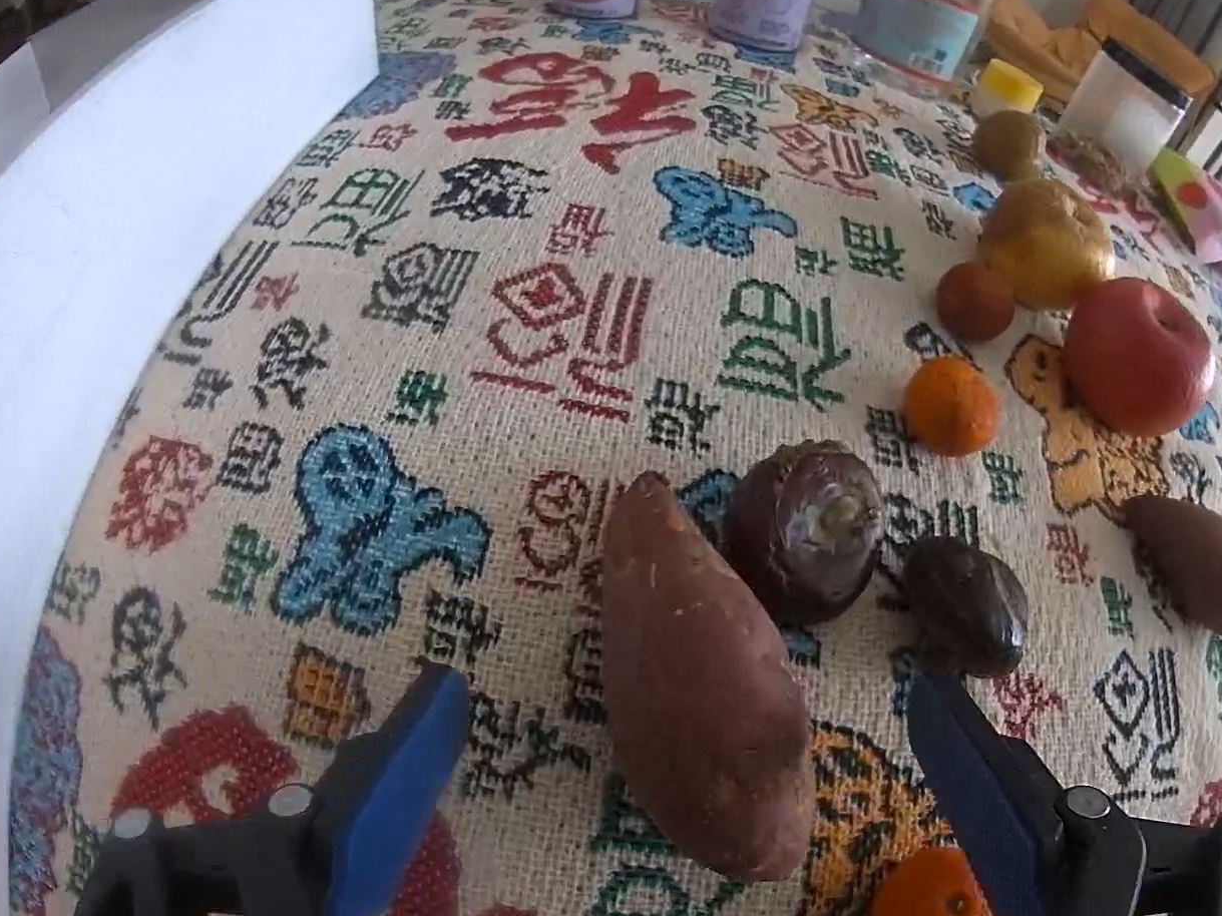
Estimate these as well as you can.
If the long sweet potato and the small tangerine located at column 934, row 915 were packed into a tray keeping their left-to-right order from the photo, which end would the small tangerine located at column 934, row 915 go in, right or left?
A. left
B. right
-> B.
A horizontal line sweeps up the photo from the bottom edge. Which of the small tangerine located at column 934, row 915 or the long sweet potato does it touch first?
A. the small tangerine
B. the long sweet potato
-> A.
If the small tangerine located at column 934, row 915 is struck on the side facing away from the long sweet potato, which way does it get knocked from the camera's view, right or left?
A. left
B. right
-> A.
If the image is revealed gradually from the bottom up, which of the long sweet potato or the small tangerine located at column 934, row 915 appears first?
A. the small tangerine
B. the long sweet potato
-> A.
